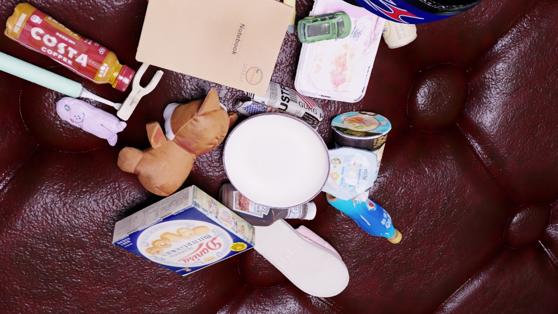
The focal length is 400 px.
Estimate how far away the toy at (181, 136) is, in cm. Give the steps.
Edges: (214, 87), (129, 172)
True size ≈ 20.4 cm
Size in pixels = sqrt((214 - 129)^2 + (172 - 87)^2) = 120 px
Depth = focal length * true size / size in pixels = 400 * 20.4 / 120 = 68.0 cm
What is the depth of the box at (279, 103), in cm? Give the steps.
Edges: (236, 100), (323, 118)
True size ≈ 16.2 cm
Size in pixels = sqrt((323 - 236)^2 + (118 - 100)^2) = 89 px
Depth = focal length * true size / size in pixels = 400 * 16.2 / 89 = 72.8 cm
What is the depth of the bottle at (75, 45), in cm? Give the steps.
Edges: (10, 15), (129, 83)
True size ≈ 20.7 cm
Size in pixels = sqrt((129 - 10)^2 + (83 - 15)^2) = 137 px
Depth = focal length * true size / size in pixels = 400 * 20.7 / 137 = 60.4 cm
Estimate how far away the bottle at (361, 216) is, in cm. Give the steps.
Edges: (329, 194), (392, 243)
True size ≈ 17.3 cm
Size in pixels = sqrt((392 - 329)^2 + (243 - 194)^2) = 80 px
Depth = focal length * true size / size in pixels = 400 * 17.3 / 80 = 86.5 cm
